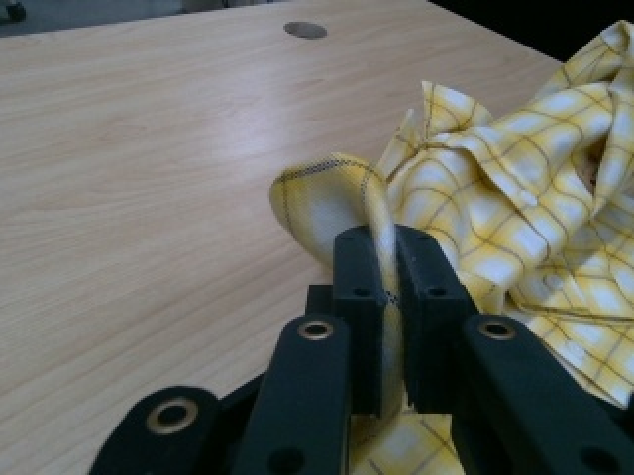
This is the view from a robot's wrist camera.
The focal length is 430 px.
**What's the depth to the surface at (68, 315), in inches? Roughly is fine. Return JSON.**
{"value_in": 8}

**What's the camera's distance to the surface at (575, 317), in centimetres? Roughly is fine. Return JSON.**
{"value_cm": 23}

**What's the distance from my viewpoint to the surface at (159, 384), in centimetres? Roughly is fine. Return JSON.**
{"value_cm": 19}

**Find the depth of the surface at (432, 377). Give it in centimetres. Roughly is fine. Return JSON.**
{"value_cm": 8}

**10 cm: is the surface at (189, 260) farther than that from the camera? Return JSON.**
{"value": true}

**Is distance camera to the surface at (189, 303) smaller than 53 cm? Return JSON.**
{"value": true}

